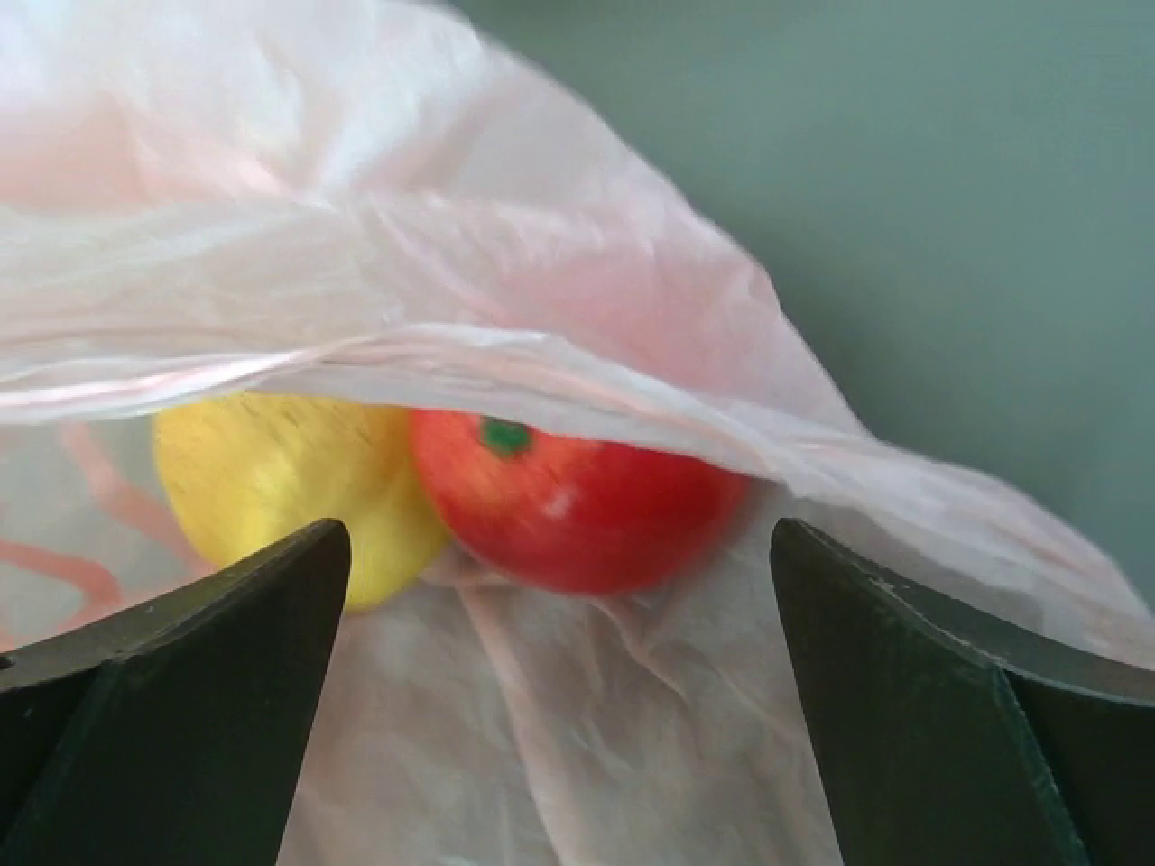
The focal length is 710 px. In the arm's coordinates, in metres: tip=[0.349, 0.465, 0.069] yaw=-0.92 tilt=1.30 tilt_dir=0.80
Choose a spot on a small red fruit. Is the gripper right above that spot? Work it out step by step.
Small red fruit: at (578, 507)
Where the gripper would land: (559, 534)
Offset right in the image: about 0.008 m
Offset up in the image: about 0.004 m
Image right, in the arm's axes = (cos(yaw), sin(yaw)) = (cos(-0.92), sin(-0.92)) = (0.606, -0.796)
Image up, in the arm's axes = (-sin(yaw), cos(yaw)) = (0.796, 0.606)
Move = offset right * image right + offset up * image up = 0.008 * (0.606, -0.796) + 0.004 * (0.796, 0.606) = (0.008, -0.004) m
Goal = tip + move = (0.349, 0.465) + (0.008, -0.004) = (0.357, 0.461) m
Distance to move = sqrt(0.008^2 + (-0.004)^2) = 0.009 m
Lined up (within 0.02 m)? 0.009 < 0.02, so yes
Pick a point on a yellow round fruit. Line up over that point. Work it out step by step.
Yellow round fruit: at (273, 477)
Where the gripper would land: (559, 534)
Offset right in the image: about -0.059 m
Offset up in the image: about 0.015 m
Image right, in the arm's axes = (cos(yaw), sin(yaw)) = (cos(-0.92), sin(-0.92)) = (0.606, -0.796)
Image up, in the arm's axes = (-sin(yaw), cos(yaw)) = (0.796, 0.606)
Move = offset right * image right + offset up * image up = -0.059 * (0.606, -0.796) + 0.015 * (0.796, 0.606) = (-0.024, 0.056) m
Goal = tip + move = (0.349, 0.465) + (-0.024, 0.056) = (0.325, 0.521) m
Distance to move = sqrt((-0.024)^2 + 0.056^2) = 0.061 m
Lined up to begin with (within 0.02 m)? 0.061 >= 0.02, so no
